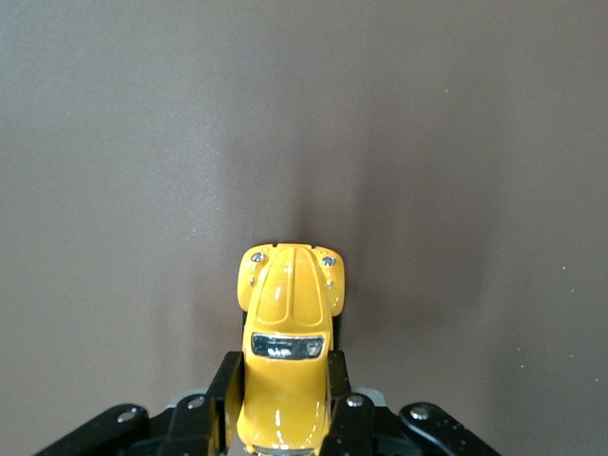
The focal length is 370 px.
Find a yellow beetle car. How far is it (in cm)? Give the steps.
Pixel: (290, 287)
Opposite edges: (242, 349), (329, 349)
Span in the image = 329 - 242 = 87 px
Physical span ≈ 3.5 cm
Distance from the camera = focal length · physical span / span in the image = 370 · 3.5 / 87 = 14.9 cm
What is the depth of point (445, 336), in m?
0.187
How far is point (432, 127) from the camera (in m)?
0.174
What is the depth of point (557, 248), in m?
0.184
